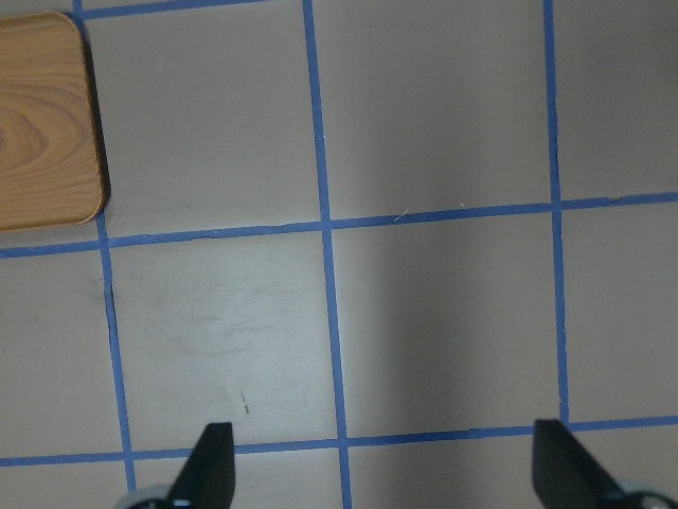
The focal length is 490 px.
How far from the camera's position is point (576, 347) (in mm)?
522

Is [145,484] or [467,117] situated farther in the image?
[145,484]

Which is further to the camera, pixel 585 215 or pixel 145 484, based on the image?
pixel 145 484

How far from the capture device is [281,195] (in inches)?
20.46

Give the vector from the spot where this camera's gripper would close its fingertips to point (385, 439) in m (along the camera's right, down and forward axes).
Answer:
(0.034, 0.145, 0.377)

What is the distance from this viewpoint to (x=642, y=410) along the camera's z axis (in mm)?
525

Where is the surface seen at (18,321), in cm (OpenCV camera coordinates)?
(-35.9, 7.5, 54.0)

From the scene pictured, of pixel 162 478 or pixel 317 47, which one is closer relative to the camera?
pixel 317 47

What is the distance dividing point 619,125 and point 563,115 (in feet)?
0.192

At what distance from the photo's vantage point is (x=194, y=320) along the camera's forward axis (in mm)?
533

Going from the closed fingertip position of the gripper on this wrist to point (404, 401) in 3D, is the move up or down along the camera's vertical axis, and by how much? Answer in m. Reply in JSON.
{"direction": "down", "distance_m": 0.102}

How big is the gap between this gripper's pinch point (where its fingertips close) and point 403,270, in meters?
0.367

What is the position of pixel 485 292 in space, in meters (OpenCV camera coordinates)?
(0.151, 0.041, 0.521)

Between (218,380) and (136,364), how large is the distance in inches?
3.66

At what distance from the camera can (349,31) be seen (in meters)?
0.504

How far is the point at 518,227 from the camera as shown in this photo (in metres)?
0.514

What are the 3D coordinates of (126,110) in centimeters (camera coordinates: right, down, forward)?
(-23.0, -15.1, 51.8)

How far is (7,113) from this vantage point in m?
0.520

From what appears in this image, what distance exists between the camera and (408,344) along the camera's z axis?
0.528 metres

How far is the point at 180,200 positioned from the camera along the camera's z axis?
20.62 inches

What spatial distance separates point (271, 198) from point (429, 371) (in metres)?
0.251

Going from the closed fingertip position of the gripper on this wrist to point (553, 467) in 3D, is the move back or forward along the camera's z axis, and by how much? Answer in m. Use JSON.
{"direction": "back", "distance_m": 0.029}

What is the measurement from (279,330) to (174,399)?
14.1cm

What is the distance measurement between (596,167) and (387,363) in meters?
0.300

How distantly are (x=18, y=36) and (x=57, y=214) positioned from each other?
0.191 m
